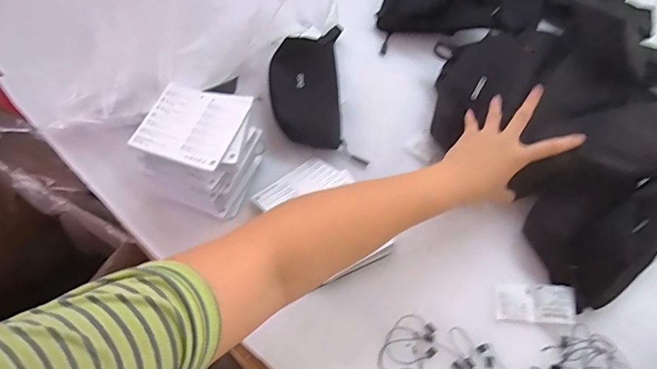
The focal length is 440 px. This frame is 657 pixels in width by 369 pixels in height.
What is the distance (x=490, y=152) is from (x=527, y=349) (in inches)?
8.24

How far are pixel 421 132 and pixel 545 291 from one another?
251mm

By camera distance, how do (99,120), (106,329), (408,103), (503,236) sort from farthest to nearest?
(408,103) → (99,120) → (503,236) → (106,329)

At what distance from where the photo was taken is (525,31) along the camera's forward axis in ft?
1.95

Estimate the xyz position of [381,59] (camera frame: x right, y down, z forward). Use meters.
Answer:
(0.081, -0.191, 0.658)

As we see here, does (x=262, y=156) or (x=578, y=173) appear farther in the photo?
(x=262, y=156)

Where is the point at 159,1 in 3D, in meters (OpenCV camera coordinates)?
(-0.189, -0.205, 0.492)

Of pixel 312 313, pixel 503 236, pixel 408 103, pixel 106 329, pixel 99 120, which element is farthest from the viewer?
pixel 408 103

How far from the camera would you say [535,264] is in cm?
49.2

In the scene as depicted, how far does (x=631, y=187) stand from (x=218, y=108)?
449 millimetres

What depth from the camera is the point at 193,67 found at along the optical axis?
21.38 inches

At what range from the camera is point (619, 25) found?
498 millimetres

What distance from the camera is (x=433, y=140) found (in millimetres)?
566

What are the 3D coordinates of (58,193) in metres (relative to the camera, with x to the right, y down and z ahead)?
(-0.446, 0.015, 0.745)

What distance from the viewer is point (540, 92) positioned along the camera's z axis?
50.3cm

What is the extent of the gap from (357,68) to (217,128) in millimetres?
255

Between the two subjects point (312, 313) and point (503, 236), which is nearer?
point (312, 313)

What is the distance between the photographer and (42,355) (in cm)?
18.6

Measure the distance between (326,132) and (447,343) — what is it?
0.945 ft

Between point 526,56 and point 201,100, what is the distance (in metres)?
0.41

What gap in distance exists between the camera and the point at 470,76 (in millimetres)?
558

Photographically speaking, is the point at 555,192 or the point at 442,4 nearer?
the point at 555,192

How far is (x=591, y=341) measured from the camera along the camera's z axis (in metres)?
0.44
